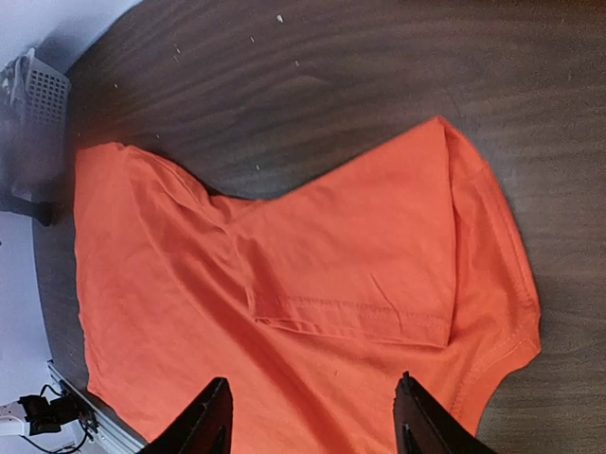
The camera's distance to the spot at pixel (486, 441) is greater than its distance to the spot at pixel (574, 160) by 2.6 cm.
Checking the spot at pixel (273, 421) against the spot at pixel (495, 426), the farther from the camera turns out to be the spot at pixel (273, 421).
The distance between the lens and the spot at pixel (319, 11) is 22.5 cm.
